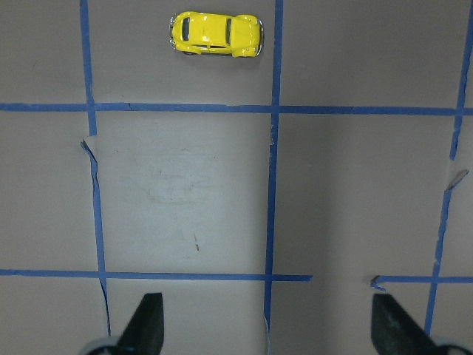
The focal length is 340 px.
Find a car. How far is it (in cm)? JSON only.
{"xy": [216, 35], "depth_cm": 40.2}
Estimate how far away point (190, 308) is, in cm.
51.1
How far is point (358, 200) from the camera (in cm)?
47.4
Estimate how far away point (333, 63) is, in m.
0.437
